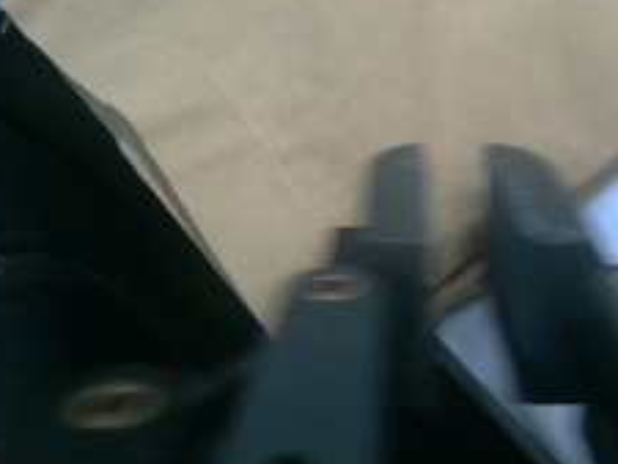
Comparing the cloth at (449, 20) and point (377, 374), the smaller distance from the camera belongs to point (377, 374).
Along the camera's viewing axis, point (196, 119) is 143mm out.
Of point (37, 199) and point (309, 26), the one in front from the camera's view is point (309, 26).
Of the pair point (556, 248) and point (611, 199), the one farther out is point (611, 199).
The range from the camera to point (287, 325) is 68mm.
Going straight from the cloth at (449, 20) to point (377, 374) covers 96mm.
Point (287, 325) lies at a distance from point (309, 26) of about 99mm.
